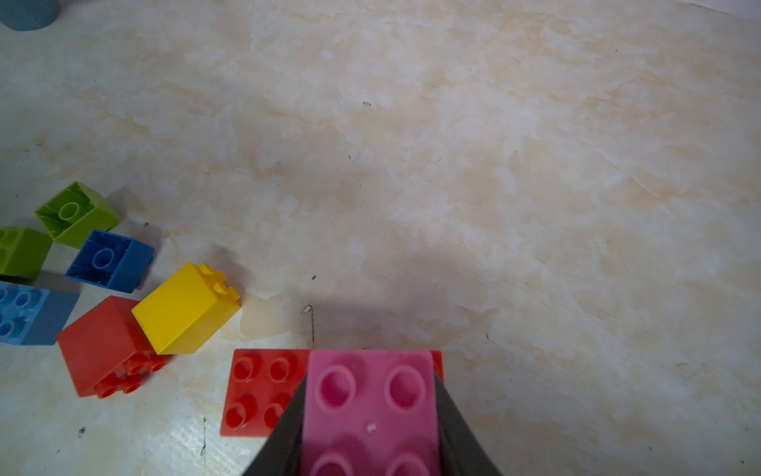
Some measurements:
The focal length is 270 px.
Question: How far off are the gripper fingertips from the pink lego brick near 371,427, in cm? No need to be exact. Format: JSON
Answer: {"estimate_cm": 3}

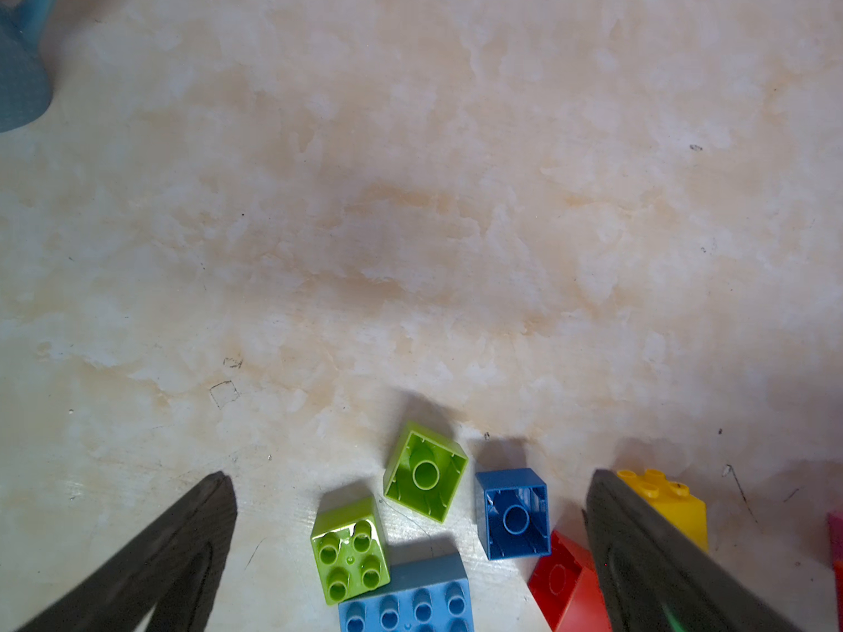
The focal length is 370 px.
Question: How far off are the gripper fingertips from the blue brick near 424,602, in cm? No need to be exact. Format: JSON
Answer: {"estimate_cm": 12}

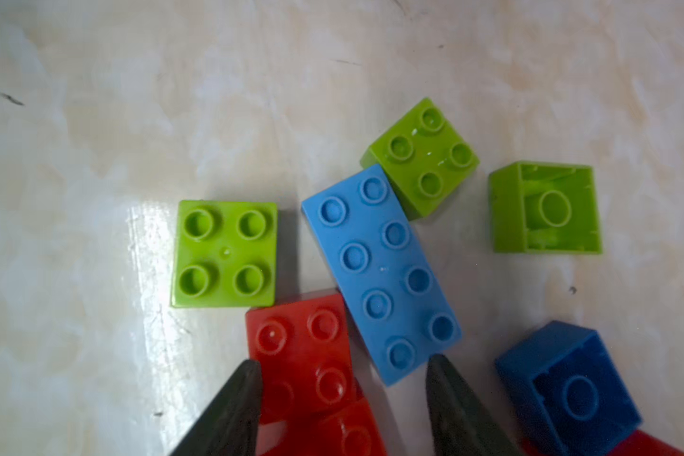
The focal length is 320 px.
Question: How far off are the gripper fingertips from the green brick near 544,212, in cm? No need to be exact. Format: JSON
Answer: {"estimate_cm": 9}

